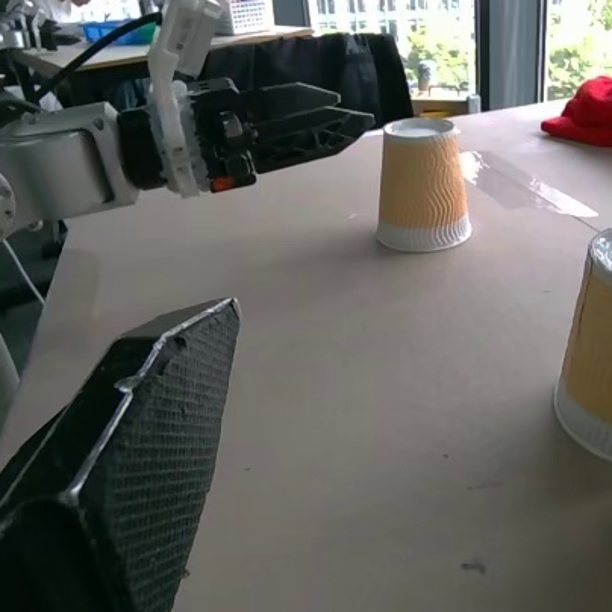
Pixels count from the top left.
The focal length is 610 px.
The cup @ (423,214) is approximately 60 millimetres in width.
The range from the camera to the cup @ (423,214) is 429 millimetres.
The real-world length of the cup @ (423,214) comes to approximately 97 millimetres.
